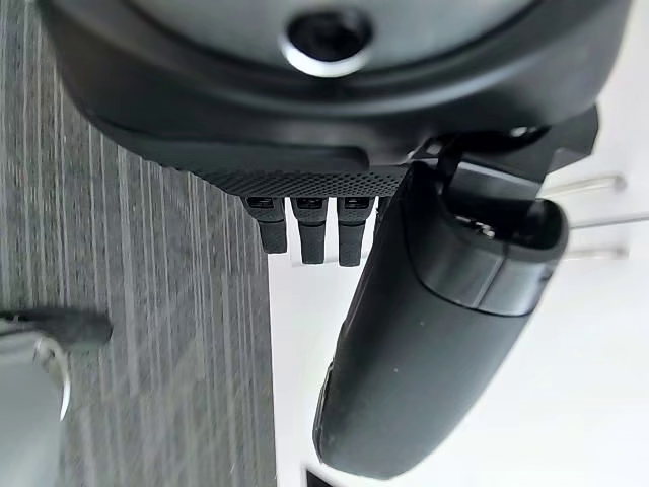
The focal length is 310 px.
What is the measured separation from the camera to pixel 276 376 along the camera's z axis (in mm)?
676

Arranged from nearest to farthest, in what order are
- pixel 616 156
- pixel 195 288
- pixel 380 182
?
pixel 380 182, pixel 616 156, pixel 195 288

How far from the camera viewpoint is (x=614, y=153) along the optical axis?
0.24m

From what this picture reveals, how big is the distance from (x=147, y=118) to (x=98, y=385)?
0.59m

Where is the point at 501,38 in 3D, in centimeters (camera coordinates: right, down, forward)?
(2.0, -2.7, 3.8)

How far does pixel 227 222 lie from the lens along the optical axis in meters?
0.64

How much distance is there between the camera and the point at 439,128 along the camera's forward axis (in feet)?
0.16

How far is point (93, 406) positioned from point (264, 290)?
33.8 cm

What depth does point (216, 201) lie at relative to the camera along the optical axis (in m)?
0.62

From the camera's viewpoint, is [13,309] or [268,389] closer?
[13,309]

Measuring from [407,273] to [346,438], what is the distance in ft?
0.14

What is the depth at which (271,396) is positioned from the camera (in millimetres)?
686

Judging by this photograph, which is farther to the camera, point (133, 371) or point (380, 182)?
point (133, 371)

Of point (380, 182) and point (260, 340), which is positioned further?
point (260, 340)

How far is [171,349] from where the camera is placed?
55.5 centimetres

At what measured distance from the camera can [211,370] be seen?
0.60 metres

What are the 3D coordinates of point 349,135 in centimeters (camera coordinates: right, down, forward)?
(0.2, -2.1, 5.3)

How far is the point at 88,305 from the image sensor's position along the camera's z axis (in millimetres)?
479

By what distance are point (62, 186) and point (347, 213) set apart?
1.748 feet

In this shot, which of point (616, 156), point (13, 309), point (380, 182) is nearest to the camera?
point (380, 182)

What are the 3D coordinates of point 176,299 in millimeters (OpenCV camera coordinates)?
(-295, 81, 562)

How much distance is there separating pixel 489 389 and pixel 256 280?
1.623ft
